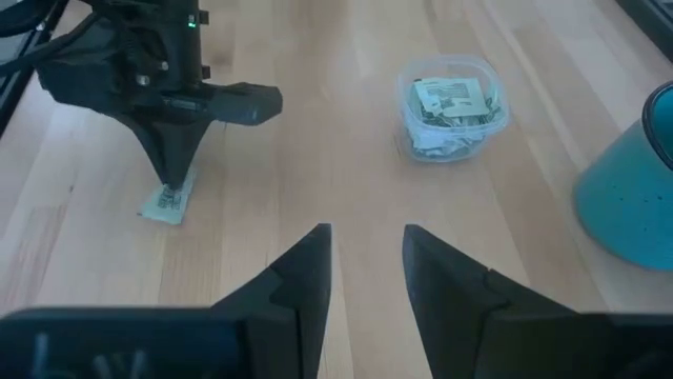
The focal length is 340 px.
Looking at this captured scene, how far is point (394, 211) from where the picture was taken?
28.8 centimetres

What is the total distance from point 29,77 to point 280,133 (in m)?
0.311

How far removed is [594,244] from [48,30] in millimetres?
647

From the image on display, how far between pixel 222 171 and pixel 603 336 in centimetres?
30.9

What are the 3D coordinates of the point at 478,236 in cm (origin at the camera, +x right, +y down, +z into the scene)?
(11.5, 3.8, 27.4)

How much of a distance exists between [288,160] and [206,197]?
7.9cm

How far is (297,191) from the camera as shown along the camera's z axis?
0.300 m

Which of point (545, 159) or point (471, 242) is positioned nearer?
point (471, 242)

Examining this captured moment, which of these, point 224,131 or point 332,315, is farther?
point 224,131

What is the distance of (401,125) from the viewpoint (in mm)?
336

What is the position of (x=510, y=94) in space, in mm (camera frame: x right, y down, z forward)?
(182, -98, 353)

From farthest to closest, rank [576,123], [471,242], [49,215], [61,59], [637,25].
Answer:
[637,25] → [576,123] → [49,215] → [471,242] → [61,59]

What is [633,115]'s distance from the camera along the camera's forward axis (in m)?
0.333

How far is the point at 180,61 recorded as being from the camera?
8.92 inches

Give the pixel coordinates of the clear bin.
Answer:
(452,111)

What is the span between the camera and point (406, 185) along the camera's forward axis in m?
0.300

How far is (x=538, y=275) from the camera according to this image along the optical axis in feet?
0.841

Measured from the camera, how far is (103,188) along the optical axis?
30.7 cm
